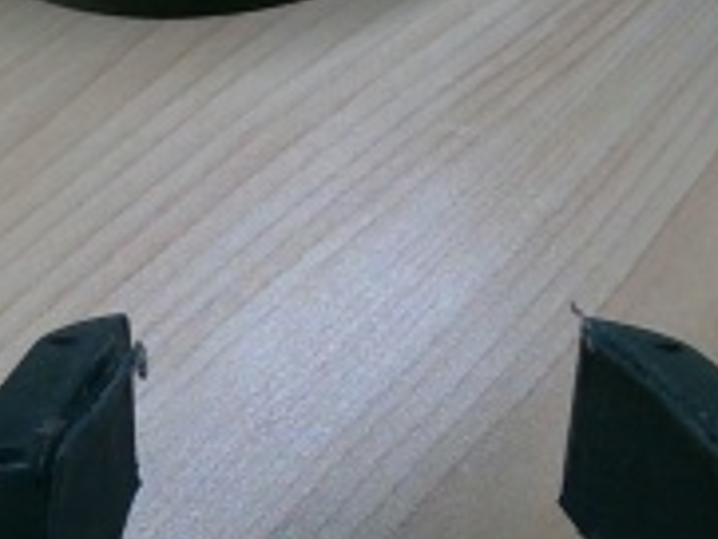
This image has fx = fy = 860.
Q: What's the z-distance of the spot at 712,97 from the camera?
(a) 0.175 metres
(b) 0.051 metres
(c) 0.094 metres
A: (a) 0.175 metres
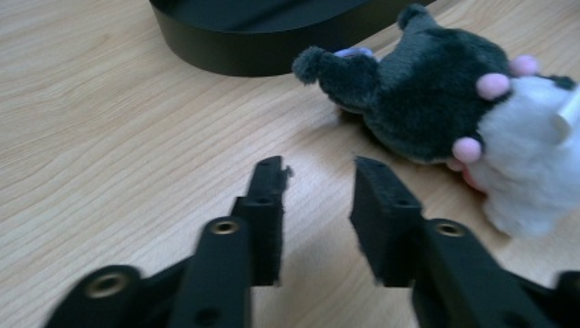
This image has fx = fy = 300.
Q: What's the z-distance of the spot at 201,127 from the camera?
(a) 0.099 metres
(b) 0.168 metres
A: (b) 0.168 metres
